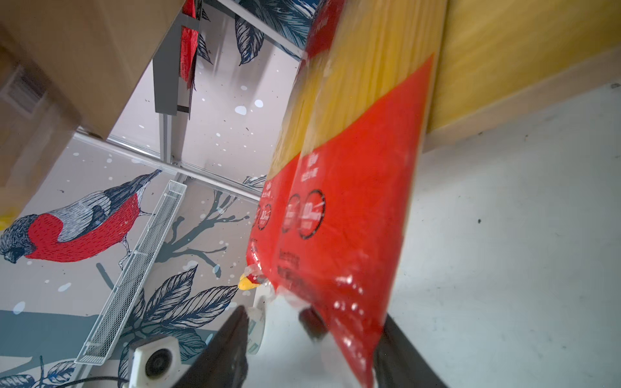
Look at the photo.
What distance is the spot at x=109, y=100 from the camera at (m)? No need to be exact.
0.17m.
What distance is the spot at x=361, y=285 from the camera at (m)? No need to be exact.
0.07m.
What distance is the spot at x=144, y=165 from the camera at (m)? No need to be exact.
0.77m.
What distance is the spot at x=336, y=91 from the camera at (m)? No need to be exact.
0.11m.
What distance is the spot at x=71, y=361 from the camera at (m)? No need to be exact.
0.52m.
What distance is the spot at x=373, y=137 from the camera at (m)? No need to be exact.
0.09m.
